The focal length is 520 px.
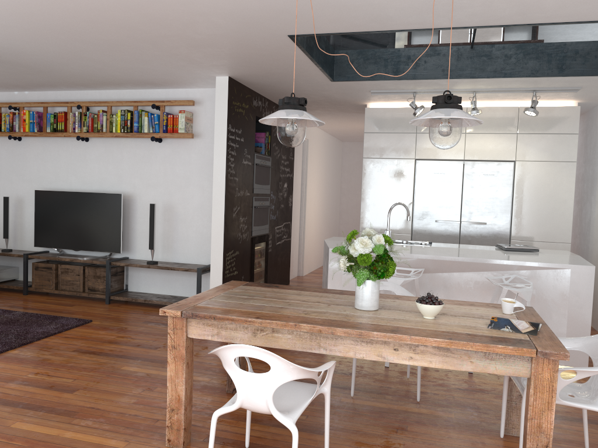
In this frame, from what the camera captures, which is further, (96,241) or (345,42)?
(96,241)

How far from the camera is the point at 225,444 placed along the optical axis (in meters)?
2.76

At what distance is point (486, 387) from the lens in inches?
148

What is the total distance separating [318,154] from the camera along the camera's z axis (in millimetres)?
9099

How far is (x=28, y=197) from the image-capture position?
6616 millimetres

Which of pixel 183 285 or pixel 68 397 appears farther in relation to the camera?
pixel 183 285

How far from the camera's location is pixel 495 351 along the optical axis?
2.21 m

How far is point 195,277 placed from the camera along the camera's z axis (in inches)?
237

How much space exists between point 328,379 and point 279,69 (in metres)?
3.24

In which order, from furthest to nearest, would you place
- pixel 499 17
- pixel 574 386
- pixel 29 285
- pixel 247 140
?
pixel 29 285 > pixel 247 140 > pixel 499 17 > pixel 574 386

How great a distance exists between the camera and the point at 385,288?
387 cm

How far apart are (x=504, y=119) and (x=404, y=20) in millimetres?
3068

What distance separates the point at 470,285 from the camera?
4.37 meters

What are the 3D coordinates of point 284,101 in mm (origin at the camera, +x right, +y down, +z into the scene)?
(-79, -676, 2846)

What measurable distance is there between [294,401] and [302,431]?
25.4 inches

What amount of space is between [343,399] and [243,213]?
2863mm

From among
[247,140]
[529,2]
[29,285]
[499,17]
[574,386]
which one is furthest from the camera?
[29,285]

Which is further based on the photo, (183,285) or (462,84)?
(183,285)

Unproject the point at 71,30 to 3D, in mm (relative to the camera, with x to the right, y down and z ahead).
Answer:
(-1703, -1454, 3877)

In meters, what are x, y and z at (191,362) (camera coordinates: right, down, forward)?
(-0.56, 0.73, 2.72)

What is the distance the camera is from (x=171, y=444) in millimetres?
2695

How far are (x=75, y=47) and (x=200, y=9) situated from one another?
163cm

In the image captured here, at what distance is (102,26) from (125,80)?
194 cm
